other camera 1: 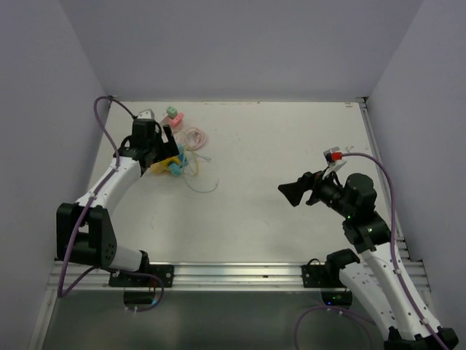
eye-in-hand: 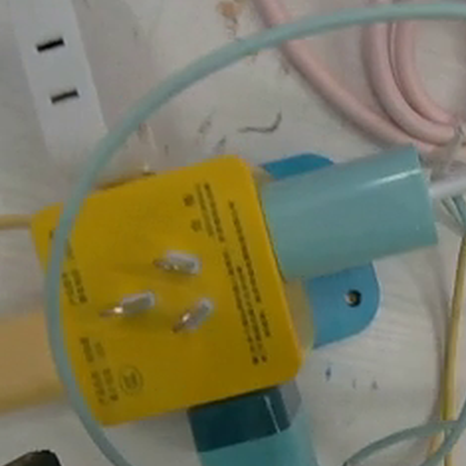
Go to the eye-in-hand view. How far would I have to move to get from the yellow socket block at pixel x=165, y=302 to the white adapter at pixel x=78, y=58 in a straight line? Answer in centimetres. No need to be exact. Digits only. 6
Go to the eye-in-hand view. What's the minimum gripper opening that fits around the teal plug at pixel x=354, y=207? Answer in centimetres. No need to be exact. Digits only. 3
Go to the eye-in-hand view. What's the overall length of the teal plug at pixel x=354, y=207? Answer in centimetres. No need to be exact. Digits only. 4
